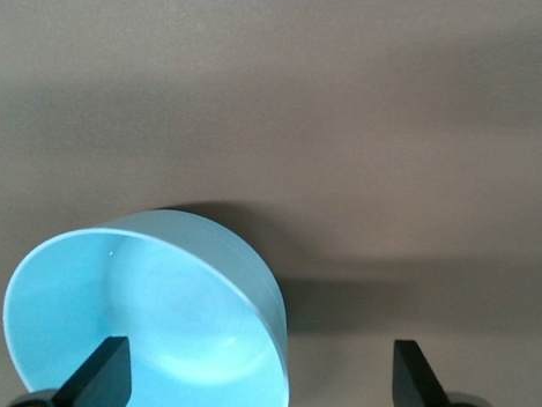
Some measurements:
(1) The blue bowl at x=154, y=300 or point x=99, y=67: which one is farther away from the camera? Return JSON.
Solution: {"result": "blue bowl at x=154, y=300"}
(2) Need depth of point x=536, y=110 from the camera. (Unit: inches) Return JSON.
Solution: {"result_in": 5.9}
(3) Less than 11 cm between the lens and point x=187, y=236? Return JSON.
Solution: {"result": false}
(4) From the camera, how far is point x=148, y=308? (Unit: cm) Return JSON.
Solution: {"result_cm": 22.5}
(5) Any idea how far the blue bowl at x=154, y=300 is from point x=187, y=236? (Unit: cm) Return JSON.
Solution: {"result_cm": 7.1}
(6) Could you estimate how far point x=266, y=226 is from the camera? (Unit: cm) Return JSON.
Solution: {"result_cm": 19.4}
